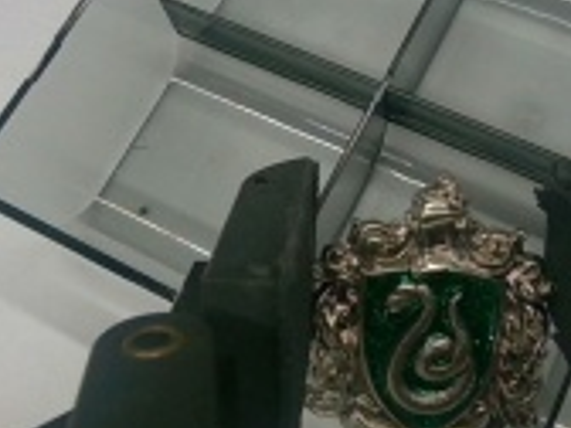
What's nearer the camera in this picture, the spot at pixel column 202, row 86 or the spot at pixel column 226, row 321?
the spot at pixel column 226, row 321

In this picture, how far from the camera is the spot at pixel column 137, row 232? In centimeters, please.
18.8 centimetres

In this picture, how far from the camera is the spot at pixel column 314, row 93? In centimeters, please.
18.9 centimetres

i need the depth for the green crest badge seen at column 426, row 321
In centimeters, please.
8.5 centimetres

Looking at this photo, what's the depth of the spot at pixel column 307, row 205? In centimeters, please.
9.2 centimetres

